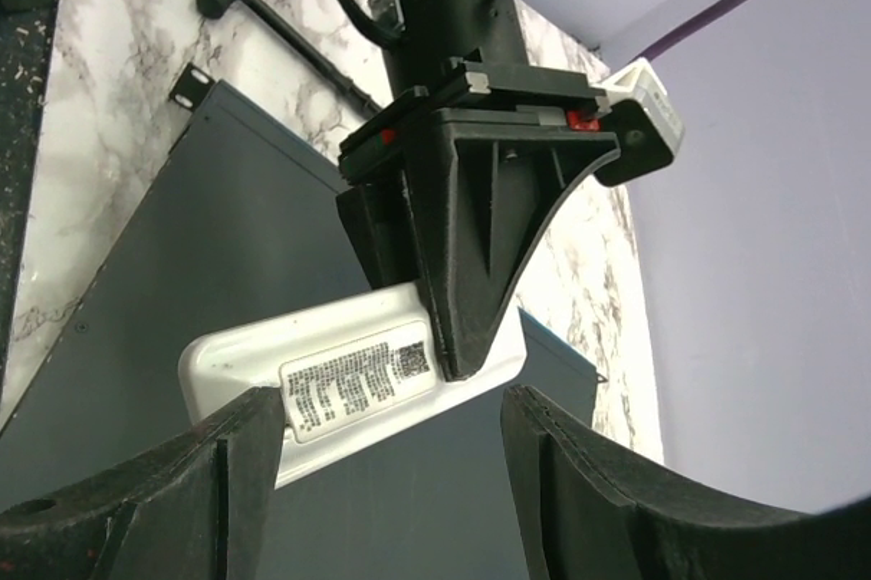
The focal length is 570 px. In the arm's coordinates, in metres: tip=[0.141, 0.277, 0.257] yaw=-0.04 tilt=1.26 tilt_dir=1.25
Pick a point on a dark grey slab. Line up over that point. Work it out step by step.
Dark grey slab: at (393, 543)
Spot straight below the gripper: (335, 409)
Offset right in the image ≈ 0.159 m
Offset up in the image ≈ -0.059 m
Image right, in the arm's axes = (cos(yaw), sin(yaw)) = (cos(-0.04), sin(-0.04)) = (0.999, -0.040)
Image up, in the arm's axes = (-sin(yaw), cos(yaw)) = (0.040, 0.999)
Move = offset right × image right + offset up × image up = 0.159 × (0.999, -0.040) + (-0.059) × (0.040, 0.999) = (0.156, -0.065) m
Goal = tip + move = (0.141, 0.277) + (0.156, -0.065) = (0.297, 0.212) m
Distance to move = √(0.156² + (-0.065)²) = 0.169 m
Lined up already (within 0.02 m)? 0.169 ≥ 0.02, so no
